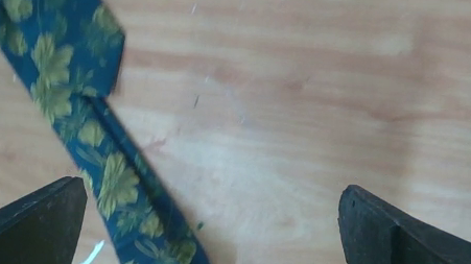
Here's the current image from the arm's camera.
what sideways move puts the gripper in line with the fabric at 53,27 in mm?
Answer:
Left by 128 mm
By how much should the gripper move forward to bring its tips level with the fabric at 53,27 in mm?
Answer:
About 202 mm
